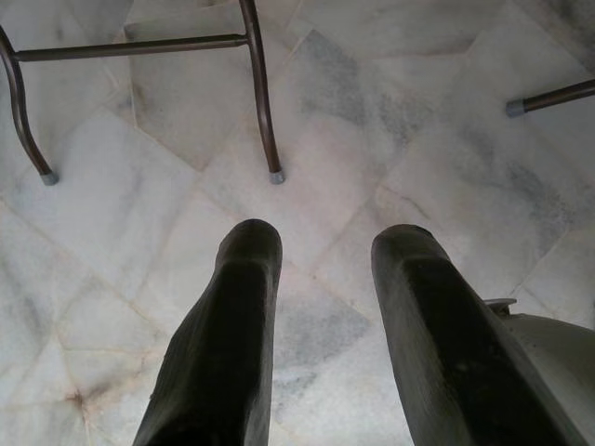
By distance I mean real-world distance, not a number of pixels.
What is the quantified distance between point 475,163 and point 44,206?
33.32 inches

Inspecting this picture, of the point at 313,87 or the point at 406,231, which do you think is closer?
the point at 406,231

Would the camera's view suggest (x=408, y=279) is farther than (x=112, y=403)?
No

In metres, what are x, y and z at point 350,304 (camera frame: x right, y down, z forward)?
(0.094, 0.147, 0.685)

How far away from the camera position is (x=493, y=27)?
2.212ft

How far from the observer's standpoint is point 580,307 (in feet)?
2.091

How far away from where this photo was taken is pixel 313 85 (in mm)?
708

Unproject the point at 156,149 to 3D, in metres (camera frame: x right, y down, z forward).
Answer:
(-0.278, -0.144, 0.745)

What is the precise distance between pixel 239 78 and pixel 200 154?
6.43 inches

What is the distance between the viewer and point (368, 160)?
0.690m

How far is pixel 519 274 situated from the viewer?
651 millimetres

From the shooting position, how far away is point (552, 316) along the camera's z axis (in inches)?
25.21

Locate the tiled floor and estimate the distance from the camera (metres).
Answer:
(373, 122), 0.692 metres

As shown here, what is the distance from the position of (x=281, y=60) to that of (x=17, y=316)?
0.744 meters

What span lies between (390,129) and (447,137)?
4.03 inches

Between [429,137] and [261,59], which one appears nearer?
[261,59]

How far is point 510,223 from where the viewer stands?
0.656 meters

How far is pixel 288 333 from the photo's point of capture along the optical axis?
69.8cm
